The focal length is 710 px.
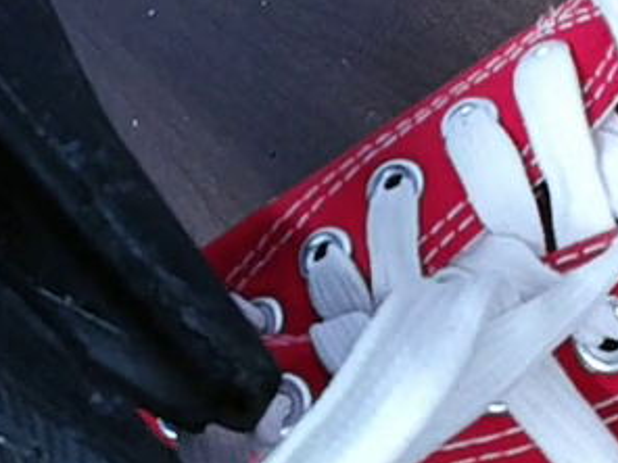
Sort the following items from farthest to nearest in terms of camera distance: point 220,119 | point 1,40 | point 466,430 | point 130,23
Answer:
point 130,23
point 220,119
point 466,430
point 1,40

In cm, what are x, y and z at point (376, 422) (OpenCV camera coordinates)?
(0.7, 1.9, 6.7)

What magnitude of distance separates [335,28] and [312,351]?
0.392ft

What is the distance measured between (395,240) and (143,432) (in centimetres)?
5.7

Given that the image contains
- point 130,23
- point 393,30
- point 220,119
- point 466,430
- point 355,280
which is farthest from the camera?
point 130,23

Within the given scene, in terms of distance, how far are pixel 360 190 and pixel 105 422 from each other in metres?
0.07

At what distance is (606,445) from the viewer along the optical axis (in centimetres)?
7.8

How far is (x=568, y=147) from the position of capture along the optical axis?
98mm

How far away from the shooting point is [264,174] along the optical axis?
19.1 centimetres

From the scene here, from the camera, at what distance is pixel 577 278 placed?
8.1cm

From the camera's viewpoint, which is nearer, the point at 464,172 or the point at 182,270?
the point at 182,270

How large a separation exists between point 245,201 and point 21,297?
13.4cm

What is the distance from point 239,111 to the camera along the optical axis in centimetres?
20.5

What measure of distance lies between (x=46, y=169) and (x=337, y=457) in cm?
4.1

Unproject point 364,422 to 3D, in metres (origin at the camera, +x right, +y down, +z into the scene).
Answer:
(0.006, 0.019, 0.068)

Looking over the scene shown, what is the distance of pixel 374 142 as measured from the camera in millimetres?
120

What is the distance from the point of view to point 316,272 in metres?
0.11

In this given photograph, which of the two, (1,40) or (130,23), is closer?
(1,40)

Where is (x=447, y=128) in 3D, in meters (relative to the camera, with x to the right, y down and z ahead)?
(0.022, -0.016, 0.111)

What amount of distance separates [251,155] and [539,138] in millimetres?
109

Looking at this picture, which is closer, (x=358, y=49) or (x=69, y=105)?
(x=69, y=105)

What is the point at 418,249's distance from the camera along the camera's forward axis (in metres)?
0.10

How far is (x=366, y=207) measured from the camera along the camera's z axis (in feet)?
0.37
